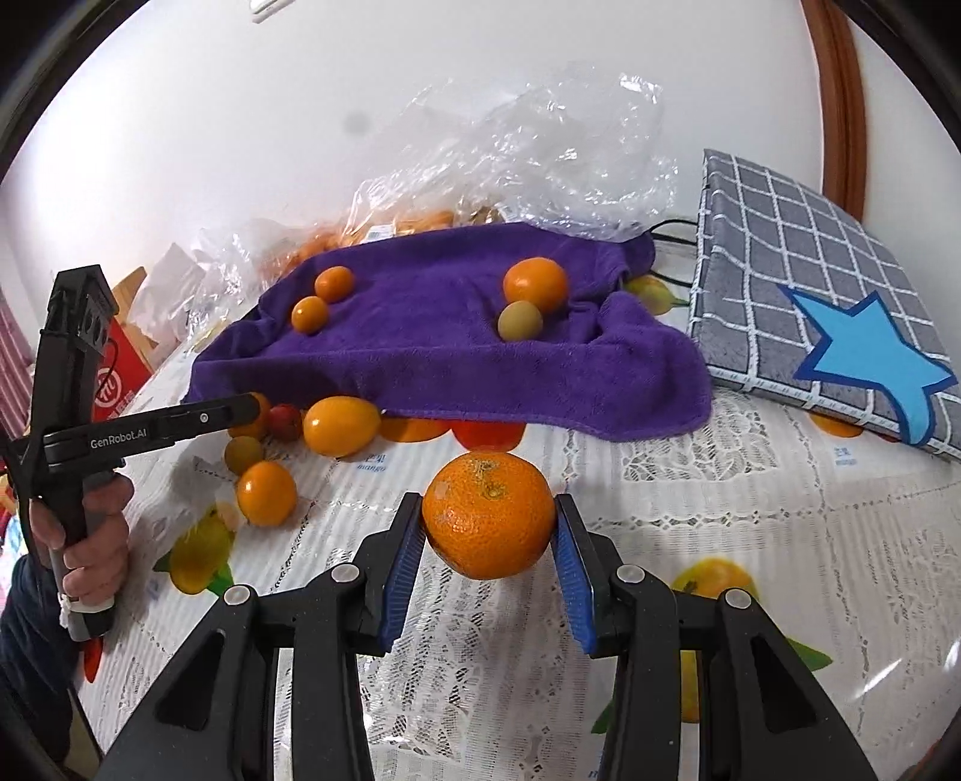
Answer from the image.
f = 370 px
toward the large orange @ (488, 505), the camera-relative depth direction for the grey checked cushion @ (769, 234): closer
Distance to the camera of the large orange @ (488, 505), compared with the towel @ (582, 372): closer.
Toward the towel @ (582, 372), the large orange @ (488, 505) must move in the image in this vertical direction: up.
